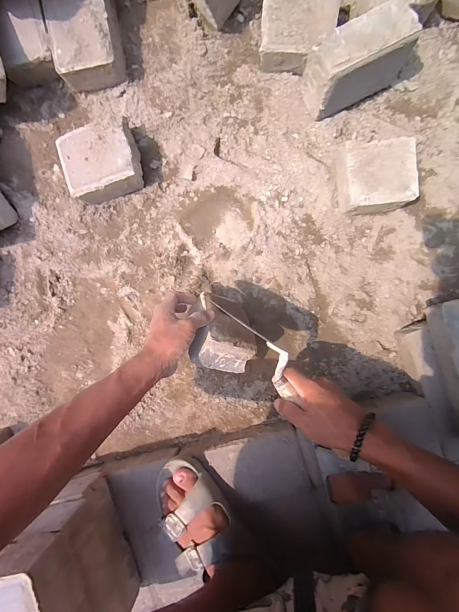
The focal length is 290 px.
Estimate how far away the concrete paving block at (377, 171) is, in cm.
48.2
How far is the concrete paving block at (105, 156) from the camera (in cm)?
52.0
